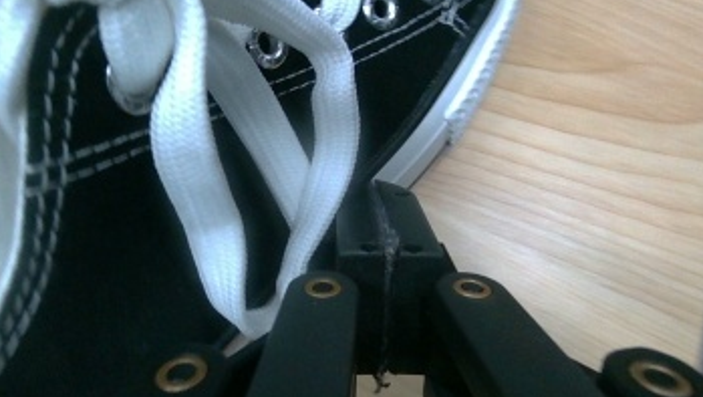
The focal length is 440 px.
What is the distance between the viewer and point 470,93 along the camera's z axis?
5.73 inches

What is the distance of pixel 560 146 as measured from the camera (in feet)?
0.50

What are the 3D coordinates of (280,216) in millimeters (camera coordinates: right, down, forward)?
(-16, 4, 99)

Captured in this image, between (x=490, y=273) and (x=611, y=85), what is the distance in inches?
3.36

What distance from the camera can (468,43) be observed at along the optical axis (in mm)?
146

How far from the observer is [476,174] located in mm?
146

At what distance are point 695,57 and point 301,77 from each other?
158mm

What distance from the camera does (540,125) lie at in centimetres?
15.4

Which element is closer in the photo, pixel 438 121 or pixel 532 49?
pixel 438 121

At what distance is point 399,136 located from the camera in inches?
4.87

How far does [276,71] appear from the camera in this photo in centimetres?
9.2

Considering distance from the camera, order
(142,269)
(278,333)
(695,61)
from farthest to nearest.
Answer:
(695,61) > (142,269) > (278,333)

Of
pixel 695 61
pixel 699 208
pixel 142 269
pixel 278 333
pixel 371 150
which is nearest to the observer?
pixel 278 333

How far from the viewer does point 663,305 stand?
0.444 feet

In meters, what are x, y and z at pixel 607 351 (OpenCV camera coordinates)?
(0.074, 0.044, 0.130)

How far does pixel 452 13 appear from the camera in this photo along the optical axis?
0.457ft

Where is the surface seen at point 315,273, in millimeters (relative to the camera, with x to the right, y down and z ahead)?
(-6, 13, 77)

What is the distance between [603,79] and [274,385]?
6.40 inches

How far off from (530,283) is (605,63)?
90 millimetres

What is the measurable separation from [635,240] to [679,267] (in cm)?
1.4

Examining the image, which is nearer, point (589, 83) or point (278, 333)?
point (278, 333)

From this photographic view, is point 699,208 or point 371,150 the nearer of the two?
point 371,150
